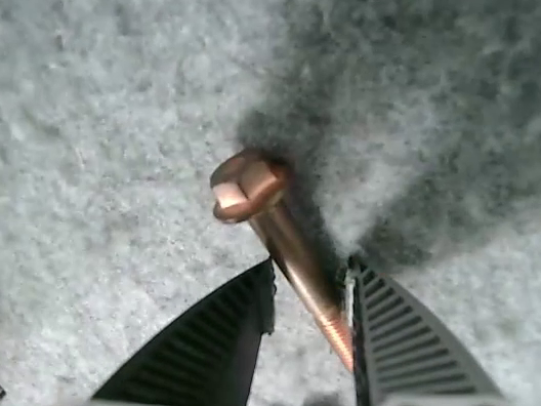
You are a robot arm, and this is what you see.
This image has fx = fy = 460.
Seen from the camera, the spot at pixel x=431, y=230 lies at a depth of 10.2 centimeters.
The copper bolt located at x=272, y=222 has a depth from the camera of 11.0 centimeters.
Comparing the spot at pixel x=165, y=127 and the spot at pixel x=471, y=378, the smaller distance from the camera belongs to the spot at pixel x=471, y=378.
Out of the spot at pixel x=503, y=220 and the spot at pixel x=325, y=316, closest to the camera is the spot at pixel x=503, y=220.
The straight-line distance between the copper bolt located at x=272, y=222 and the spot at pixel x=431, y=230 is 3.7 centimeters.
